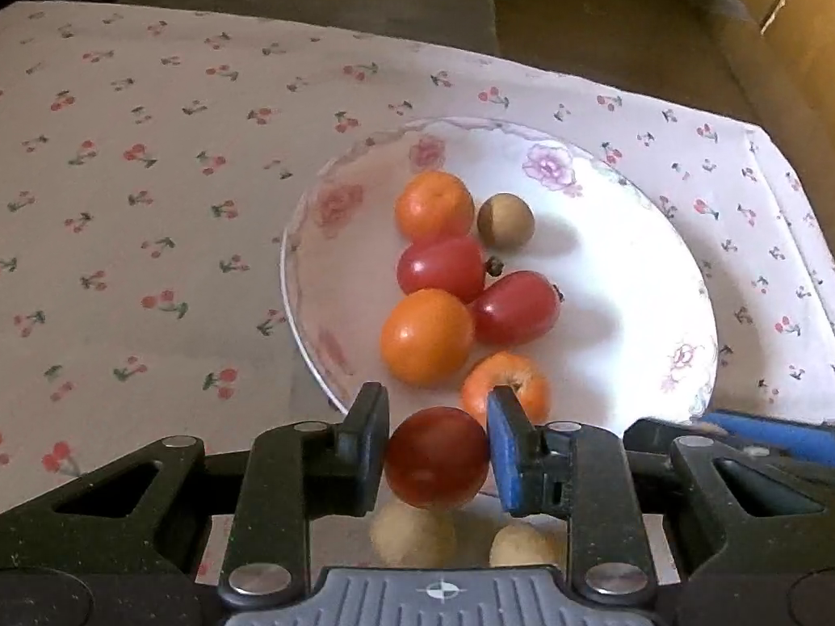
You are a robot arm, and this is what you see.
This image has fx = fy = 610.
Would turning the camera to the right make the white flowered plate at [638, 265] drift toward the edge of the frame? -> no
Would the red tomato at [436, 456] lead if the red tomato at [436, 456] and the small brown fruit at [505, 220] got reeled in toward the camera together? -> yes
